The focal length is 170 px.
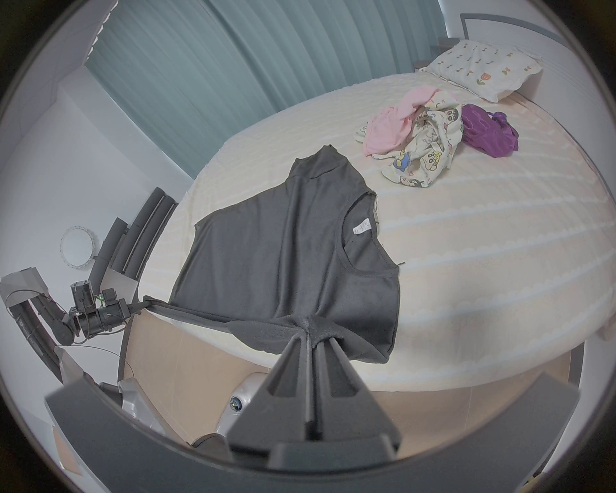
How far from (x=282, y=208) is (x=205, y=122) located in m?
1.99

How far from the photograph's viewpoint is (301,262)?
297 mm

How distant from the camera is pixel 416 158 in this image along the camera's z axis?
0.881 feet

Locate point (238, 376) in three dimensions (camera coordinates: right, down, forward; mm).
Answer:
(-333, 629, 642)

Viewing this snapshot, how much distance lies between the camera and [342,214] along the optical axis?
0.31 metres

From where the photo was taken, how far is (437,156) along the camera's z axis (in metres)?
0.23

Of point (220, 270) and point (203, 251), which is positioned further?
point (203, 251)

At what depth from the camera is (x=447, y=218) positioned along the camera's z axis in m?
0.22

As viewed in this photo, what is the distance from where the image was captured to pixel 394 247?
0.24m

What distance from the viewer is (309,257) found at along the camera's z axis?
29.7cm

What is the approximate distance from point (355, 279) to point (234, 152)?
1.05m

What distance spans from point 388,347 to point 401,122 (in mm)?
407

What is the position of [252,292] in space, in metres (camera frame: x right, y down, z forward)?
(-0.106, 0.088, 0.306)

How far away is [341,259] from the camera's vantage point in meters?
0.26

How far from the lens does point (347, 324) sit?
0.21m

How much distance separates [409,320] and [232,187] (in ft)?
2.24

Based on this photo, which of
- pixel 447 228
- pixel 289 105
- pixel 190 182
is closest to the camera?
pixel 447 228

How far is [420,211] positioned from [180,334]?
148.6 cm

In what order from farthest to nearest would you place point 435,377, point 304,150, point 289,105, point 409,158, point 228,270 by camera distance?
point 289,105 → point 304,150 → point 228,270 → point 409,158 → point 435,377

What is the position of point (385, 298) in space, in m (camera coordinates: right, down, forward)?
(0.108, 0.071, 0.211)

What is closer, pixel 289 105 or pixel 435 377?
pixel 435 377

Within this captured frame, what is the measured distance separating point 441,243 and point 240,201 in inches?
21.31
